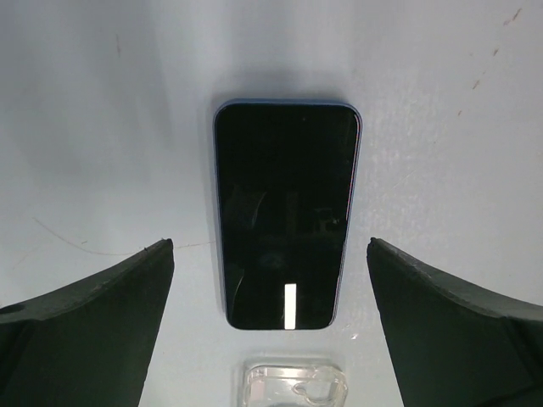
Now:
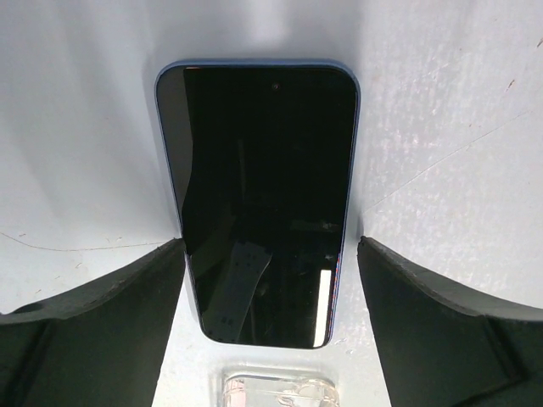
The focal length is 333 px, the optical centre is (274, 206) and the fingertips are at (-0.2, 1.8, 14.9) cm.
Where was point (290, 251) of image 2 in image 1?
[305, 243]
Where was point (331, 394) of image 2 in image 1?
[340, 378]
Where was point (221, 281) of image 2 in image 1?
[246, 272]
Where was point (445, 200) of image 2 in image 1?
[421, 199]
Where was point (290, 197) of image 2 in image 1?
[308, 199]
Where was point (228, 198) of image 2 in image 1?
[259, 202]
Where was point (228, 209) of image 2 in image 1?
[258, 210]
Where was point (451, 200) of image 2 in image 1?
[426, 199]
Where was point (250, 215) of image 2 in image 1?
[275, 215]
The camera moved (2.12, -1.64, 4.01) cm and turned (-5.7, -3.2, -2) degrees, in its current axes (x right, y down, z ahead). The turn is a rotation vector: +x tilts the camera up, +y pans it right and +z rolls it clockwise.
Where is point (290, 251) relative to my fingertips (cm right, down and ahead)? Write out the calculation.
Match in image 1: (305, 243)
Lens distortion: small
Without the rotation = (305, 243) rotated by (5.7, 3.2, 2) degrees = (323, 211)
Shift in y = 211 - 251 = -40 px
Pixels from centre = 211 - 206 = 5 px
Depth = (focal length · move down - pixels from centre · move ahead) / shift = (333 · (-1.64) - 5 · 4.01) / (-40) = (-546.12 - 20.05) / (-40) = -566.17 / (-40) = 14.2 cm
Right of the camera = (x - centre x) · depth / focal length = (290 - 274) · 14.2 / 333 = 0.7 cm
Down from the camera = (y - centre y) · depth / focal length = (251 - 206) · 14.2 / 333 = 1.9 cm
Offset = (right, down, depth) - fingertips = (0.7, 1.9, 14.2) - (-0.2, 1.8, 14.9) = (0.9, 0.1, -0.7) cm
Between the fingers? yes
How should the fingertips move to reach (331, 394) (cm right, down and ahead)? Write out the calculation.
Match in image 1: (340, 378)
Lens distortion: small
Without the rotation = (340, 378) rotated by (5.7, 3.2, 2) degrees = (351, 342)
Shift in y = 342 - 394 = -52 px
Pixels from centre = 342 - 206 = 136 px
Depth = (focal length · move down - pixels from centre · move ahead) / shift = (333 · (-1.64) - 136 · 4.01) / (-52) = (-546.12 - 545.36) / (-52) = -1091.48 / (-52) = 21.0 cm
Right of the camera = (x - centre x) · depth / focal length = (331 - 274) · 21.0 / 333 = 3.6 cm
Down from the camera = (y - centre y) · depth / focal length = (394 - 206) · 21.0 / 333 = 11.9 cm
Offset = (right, down, depth) - fingertips = (3.6, 11.9, 21.0) - (-0.2, 1.8, 14.9) = (3.8, 10.1, 6.1) cm
Between the fingers? no
